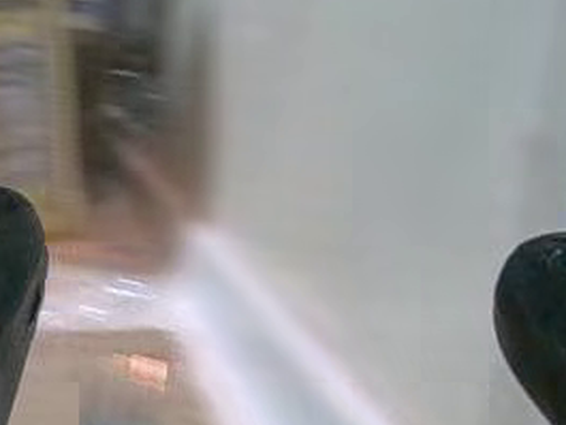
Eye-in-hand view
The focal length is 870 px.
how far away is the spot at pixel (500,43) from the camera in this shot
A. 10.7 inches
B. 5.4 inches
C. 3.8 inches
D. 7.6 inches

D

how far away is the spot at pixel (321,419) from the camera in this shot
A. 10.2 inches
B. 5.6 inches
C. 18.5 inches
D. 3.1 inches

A

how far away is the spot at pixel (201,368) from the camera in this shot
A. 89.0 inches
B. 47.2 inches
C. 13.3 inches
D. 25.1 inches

C

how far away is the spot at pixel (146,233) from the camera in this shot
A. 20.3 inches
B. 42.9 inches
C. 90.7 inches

A

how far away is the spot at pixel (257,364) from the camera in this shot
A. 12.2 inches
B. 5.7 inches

A

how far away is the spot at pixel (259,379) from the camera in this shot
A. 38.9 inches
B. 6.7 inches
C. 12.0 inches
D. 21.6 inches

C

